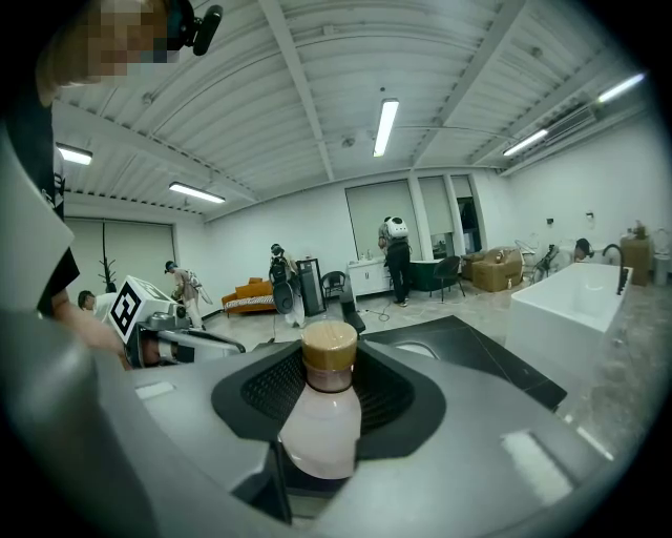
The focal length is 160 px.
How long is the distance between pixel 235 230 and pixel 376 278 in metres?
3.707

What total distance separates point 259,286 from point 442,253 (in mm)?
4592

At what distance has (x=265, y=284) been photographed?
3.592 meters

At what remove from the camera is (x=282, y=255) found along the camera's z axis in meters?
2.345

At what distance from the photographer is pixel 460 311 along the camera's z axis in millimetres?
1810

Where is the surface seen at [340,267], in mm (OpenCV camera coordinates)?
(135, 47, 3626)

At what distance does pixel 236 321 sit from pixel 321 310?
78.63 inches

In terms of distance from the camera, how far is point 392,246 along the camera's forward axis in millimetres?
2627

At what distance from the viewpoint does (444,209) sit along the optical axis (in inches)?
132.45

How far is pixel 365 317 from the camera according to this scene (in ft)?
7.768

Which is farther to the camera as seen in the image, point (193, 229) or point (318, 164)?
point (193, 229)

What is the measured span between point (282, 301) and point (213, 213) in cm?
353.6

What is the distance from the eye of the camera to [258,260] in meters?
3.770

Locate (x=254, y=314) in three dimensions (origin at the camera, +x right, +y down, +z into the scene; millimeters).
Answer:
(-1890, 1165, 3434)

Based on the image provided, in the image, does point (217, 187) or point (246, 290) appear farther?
point (246, 290)

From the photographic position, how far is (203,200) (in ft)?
9.679

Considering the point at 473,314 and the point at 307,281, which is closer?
the point at 473,314
